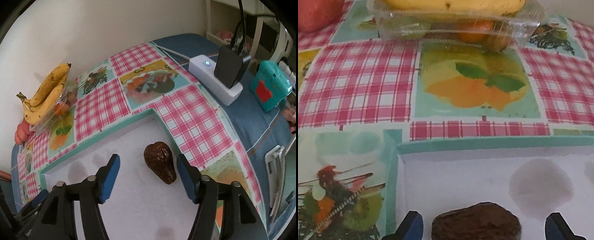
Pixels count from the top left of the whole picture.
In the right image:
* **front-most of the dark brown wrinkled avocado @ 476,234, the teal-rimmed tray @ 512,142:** The dark brown wrinkled avocado.
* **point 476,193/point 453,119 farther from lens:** Point 453,119.
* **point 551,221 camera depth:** 8.4 cm.
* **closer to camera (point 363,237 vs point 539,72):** Point 363,237.
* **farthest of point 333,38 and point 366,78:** Point 333,38.
